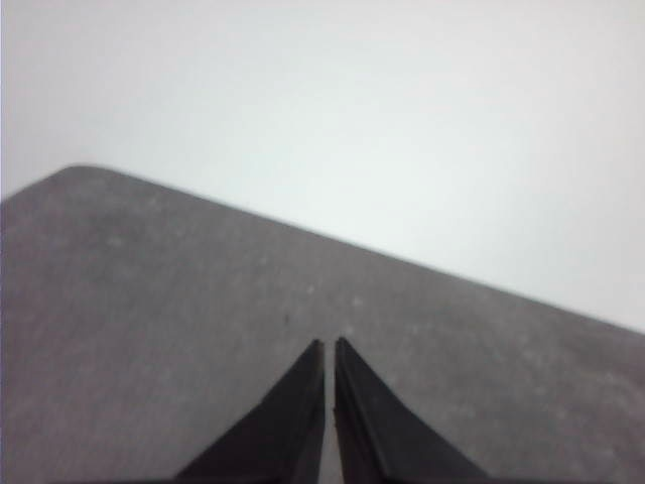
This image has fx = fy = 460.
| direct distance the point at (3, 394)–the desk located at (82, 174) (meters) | 0.427 |
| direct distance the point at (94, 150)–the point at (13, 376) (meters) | 0.445 |
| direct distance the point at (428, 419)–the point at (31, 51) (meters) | 0.677 |
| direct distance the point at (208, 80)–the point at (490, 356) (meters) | 0.534 |
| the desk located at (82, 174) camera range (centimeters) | 65.8 |
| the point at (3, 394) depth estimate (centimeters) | 30.5 |
